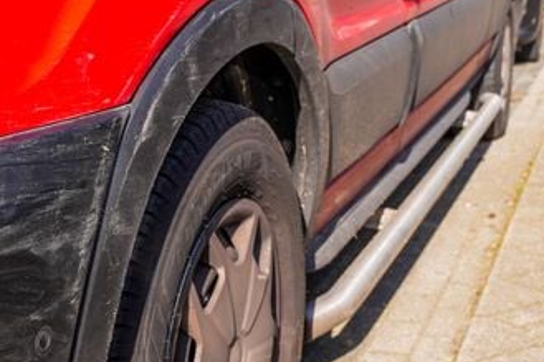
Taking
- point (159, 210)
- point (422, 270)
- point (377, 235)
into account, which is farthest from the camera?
point (422, 270)

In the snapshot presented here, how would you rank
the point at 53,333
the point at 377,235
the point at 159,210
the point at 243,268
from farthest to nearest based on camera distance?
the point at 377,235 > the point at 243,268 > the point at 159,210 > the point at 53,333

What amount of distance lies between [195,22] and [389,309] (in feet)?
7.47

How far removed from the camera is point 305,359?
11.4 feet

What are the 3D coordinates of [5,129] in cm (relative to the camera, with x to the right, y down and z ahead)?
(-36, -7, 141)

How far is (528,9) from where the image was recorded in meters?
9.65

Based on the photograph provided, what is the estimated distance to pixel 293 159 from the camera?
2.52 metres

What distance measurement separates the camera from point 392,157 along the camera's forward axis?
3.69 metres

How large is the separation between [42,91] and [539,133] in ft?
19.8

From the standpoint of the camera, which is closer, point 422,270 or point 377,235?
point 377,235

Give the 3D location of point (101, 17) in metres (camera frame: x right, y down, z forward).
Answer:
(-0.25, -0.24, 1.57)

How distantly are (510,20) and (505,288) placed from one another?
9.06ft

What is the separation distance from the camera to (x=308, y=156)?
8.20 feet

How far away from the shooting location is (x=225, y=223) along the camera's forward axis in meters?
2.16

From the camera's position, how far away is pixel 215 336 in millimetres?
2111

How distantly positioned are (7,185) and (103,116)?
0.75 ft

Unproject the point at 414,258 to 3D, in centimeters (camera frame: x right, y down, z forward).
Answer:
(60, 33, 455)

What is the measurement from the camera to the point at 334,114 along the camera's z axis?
8.53ft

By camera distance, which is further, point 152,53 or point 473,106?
point 473,106

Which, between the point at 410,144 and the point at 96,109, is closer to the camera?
the point at 96,109

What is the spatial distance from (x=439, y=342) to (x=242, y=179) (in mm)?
1706

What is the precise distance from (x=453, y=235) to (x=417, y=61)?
5.35 feet

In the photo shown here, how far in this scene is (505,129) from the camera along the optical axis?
279 inches
